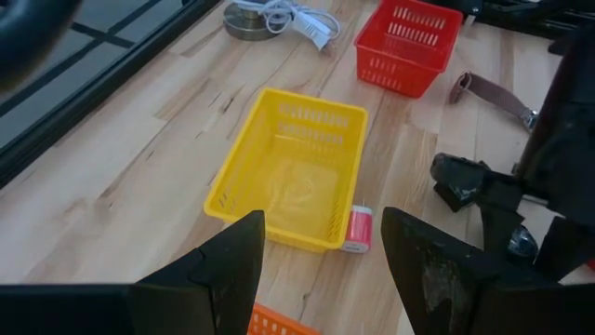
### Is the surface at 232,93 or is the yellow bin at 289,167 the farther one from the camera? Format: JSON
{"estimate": "surface at 232,93"}

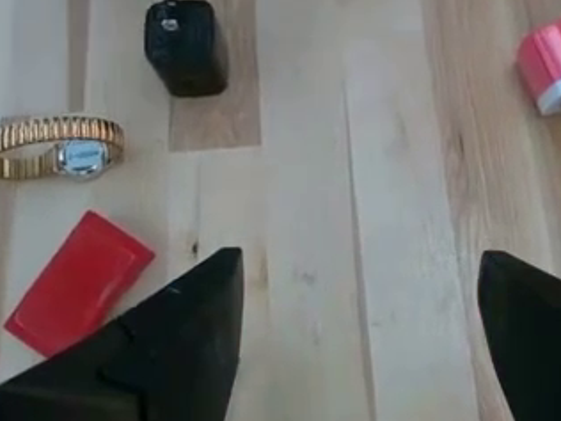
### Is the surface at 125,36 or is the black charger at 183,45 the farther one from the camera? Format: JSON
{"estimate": "surface at 125,36"}

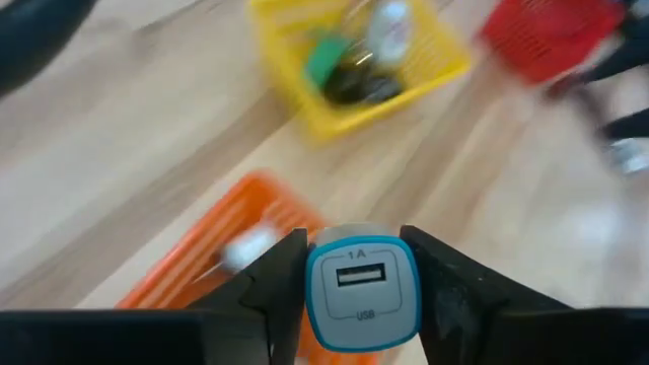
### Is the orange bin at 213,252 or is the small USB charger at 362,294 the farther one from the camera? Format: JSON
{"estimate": "orange bin"}

